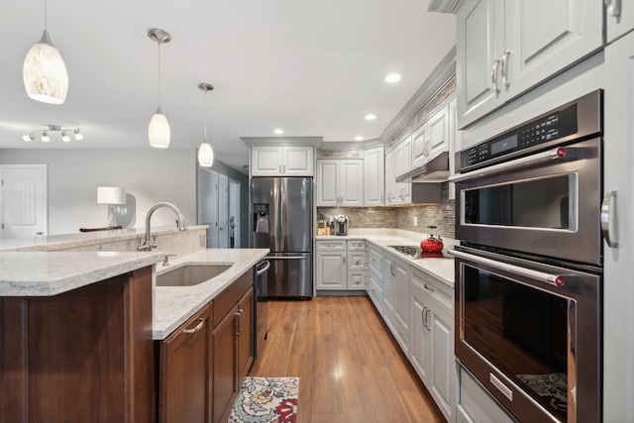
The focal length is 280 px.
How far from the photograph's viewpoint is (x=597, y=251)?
0.70m

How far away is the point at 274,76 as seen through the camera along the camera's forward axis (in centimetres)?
241

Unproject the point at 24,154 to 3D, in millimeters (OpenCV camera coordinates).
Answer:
(-5327, -1046, 5172)

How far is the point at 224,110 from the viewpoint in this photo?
3201 millimetres

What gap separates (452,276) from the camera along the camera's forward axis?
1579 millimetres

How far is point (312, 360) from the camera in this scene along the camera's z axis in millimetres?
2436

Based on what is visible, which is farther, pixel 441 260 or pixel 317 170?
pixel 317 170

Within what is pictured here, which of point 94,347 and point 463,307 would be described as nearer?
point 94,347

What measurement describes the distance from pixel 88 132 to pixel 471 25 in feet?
16.3

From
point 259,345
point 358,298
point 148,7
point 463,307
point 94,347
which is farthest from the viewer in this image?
point 358,298

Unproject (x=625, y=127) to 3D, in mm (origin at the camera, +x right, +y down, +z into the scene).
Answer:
(683, -186, 629)

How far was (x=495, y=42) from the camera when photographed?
109 cm

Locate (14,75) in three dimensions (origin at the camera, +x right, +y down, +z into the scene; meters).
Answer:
(-2.59, -1.16, 2.43)

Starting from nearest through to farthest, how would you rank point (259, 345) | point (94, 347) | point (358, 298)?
1. point (94, 347)
2. point (259, 345)
3. point (358, 298)

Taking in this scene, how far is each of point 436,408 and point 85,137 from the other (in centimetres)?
563

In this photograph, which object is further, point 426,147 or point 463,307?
point 426,147

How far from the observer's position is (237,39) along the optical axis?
6.23 ft

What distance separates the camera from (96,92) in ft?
9.15

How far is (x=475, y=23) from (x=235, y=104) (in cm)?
239

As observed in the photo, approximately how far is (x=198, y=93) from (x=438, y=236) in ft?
8.92

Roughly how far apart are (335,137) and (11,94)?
3622 millimetres

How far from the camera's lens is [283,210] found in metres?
4.18

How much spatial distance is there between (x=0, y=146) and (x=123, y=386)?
263 inches
